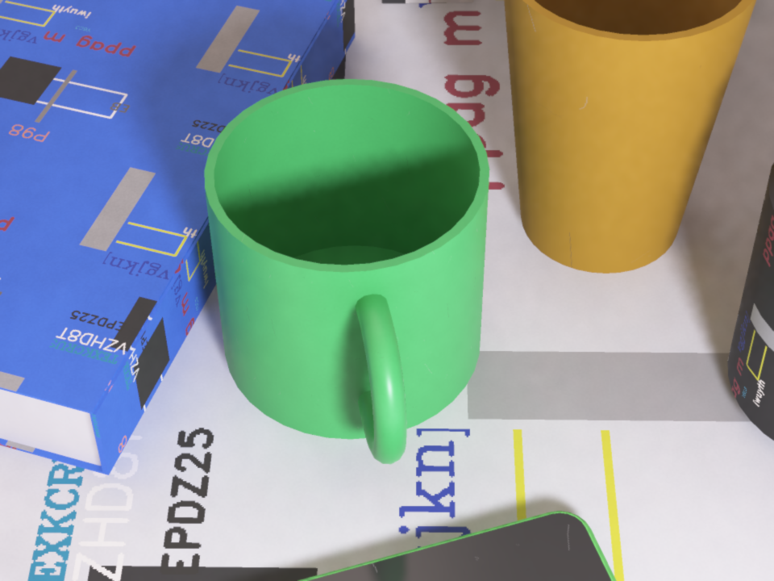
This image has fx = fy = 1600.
Prompt: Say the depth of the point at (x=426, y=420).
Response: 0.533 m

Prompt: How far is the mug located at (x=349, y=208) located from the point at (x=426, y=420)?
Response: 0.085 m

Prompt: How far does the mug located at (x=349, y=208) lie from the point of view of this shot?
Response: 0.570 m

